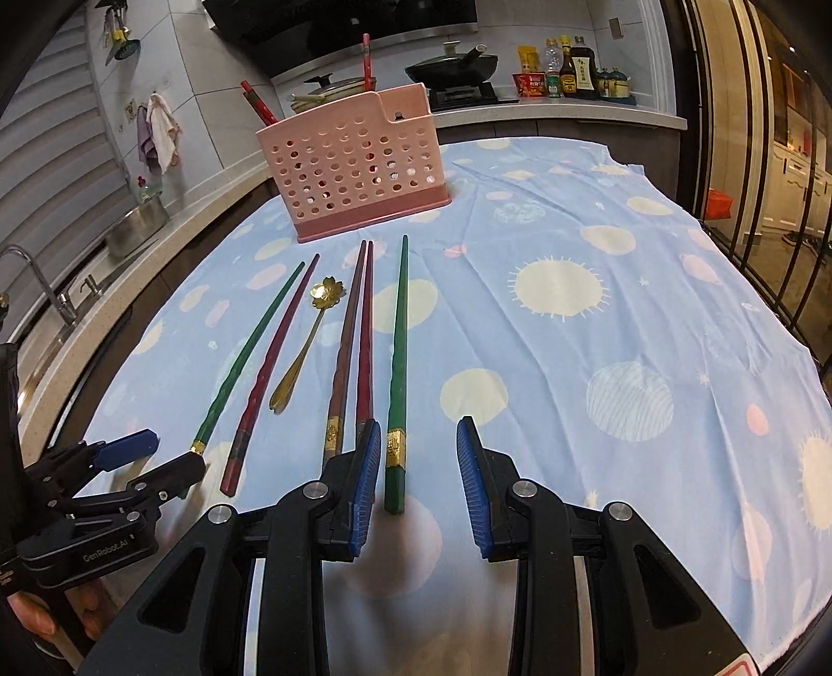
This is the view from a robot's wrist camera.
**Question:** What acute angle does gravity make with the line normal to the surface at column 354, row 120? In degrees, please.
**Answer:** 87°.

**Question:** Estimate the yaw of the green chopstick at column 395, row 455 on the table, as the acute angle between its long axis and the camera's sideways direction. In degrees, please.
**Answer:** 88°.

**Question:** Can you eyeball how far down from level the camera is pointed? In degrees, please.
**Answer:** 43°.

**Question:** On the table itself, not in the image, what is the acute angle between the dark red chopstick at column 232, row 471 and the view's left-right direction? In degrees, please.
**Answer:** 67°.

